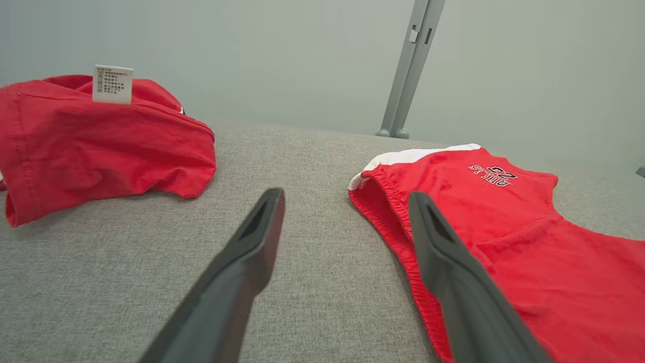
How far into the scene is the spot at pixel (x=432, y=332), counting from the camera? Report lengths in cm. Answer in JSON.
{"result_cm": 19.7}
Please report the distance between the lens and the spot at pixel (x=113, y=110). Report lengths in cm. Answer in JSON.
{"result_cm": 23.6}
the depth at the spot at pixel (x=284, y=54)? Report lengths in cm. Answer in JSON.
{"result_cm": 66.5}
Distance between the spot at pixel (x=353, y=206) and the spot at pixel (x=212, y=102) please
Report lengths in cm. Answer in JSON.
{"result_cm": 52.9}
What's the length of the vector from the spot at pixel (x=624, y=36) to the spot at pixel (x=113, y=110)? Report lengths in cm. Answer in JSON.
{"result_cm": 109.1}
distance from the spot at pixel (x=284, y=54) to the spot at pixel (x=353, y=289)? Report lengths in cm. Answer in JSON.
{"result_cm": 57.1}
How far back from the lens is the spot at pixel (x=353, y=206)? Report lengths in cm. Answer in JSON.
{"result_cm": 30.1}
The spot at pixel (x=624, y=36) is how far from the camera? Report lengths in cm. Answer in JSON.
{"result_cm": 72.4}
